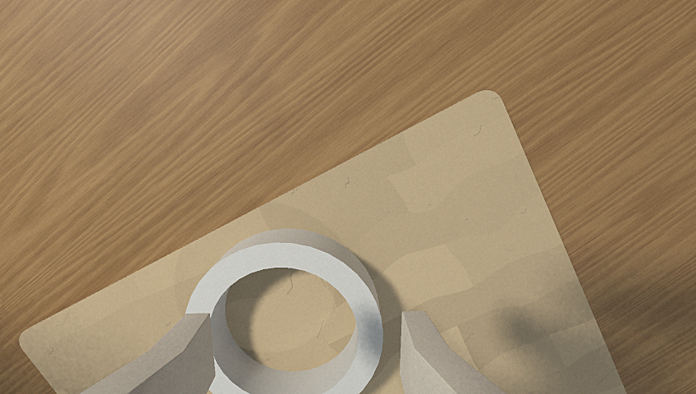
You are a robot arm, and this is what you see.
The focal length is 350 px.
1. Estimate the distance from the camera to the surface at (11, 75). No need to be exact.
0.18 m.
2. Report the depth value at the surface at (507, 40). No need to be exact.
0.18 m.
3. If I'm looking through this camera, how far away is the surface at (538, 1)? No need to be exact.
0.17 m.
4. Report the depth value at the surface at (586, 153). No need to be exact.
0.19 m.
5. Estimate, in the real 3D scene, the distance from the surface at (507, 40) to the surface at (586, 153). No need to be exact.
0.07 m.
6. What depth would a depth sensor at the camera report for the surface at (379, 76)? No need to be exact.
0.18 m.
